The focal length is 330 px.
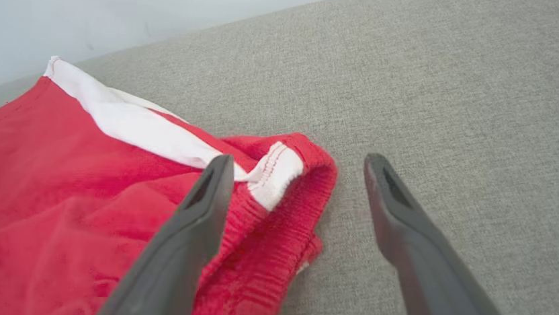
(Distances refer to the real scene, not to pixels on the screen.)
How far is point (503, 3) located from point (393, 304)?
21.8cm

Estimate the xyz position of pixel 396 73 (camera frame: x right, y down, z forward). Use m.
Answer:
(0.071, -0.051, 0.193)

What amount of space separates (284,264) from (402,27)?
0.593 feet

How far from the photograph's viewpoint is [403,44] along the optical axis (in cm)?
20.8

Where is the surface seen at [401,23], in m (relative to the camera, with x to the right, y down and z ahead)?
(0.088, -0.096, 0.224)

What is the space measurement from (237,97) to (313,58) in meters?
0.059

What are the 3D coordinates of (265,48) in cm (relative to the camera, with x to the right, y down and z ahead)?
(-1.1, -8.5, 25.2)

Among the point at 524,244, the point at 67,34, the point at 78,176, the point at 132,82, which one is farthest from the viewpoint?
the point at 67,34

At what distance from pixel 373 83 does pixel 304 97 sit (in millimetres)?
43

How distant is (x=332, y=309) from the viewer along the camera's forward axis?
0.434 feet

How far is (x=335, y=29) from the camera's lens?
24.2cm

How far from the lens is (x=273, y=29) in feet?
0.891

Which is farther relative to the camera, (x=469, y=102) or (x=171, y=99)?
(x=171, y=99)

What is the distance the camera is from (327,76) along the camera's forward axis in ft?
0.684

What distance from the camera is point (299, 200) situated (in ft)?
0.486

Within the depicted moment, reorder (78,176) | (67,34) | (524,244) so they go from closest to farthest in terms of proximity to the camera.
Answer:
(524,244) → (78,176) → (67,34)

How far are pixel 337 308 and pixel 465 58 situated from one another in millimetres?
157

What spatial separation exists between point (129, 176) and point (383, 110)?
0.144m

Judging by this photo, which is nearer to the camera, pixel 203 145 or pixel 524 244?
pixel 524 244

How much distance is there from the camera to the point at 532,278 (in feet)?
0.384

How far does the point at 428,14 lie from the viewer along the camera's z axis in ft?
0.733

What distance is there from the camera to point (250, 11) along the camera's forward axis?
453 millimetres

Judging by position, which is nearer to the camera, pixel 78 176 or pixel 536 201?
pixel 536 201
